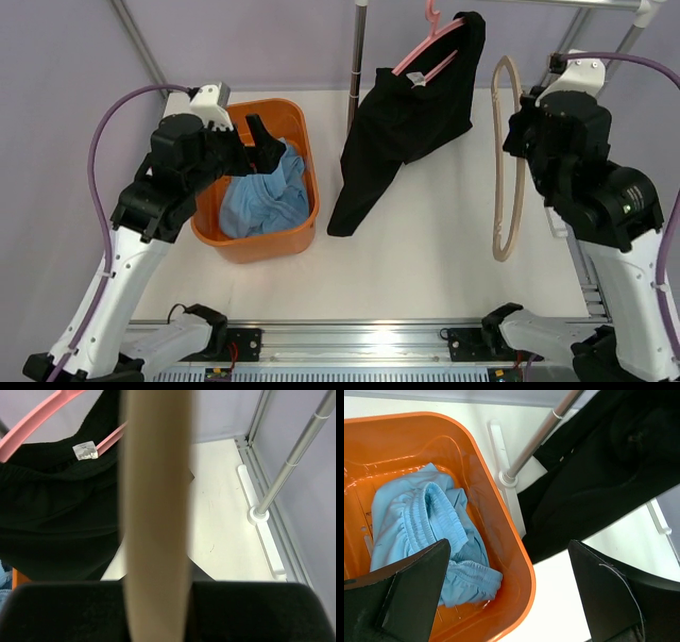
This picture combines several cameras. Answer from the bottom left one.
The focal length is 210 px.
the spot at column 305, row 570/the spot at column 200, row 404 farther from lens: spot at column 200, row 404
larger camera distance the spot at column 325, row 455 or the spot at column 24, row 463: spot at column 325, row 455
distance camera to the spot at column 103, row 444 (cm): 35
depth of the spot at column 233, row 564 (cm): 57
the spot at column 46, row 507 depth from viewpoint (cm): 29
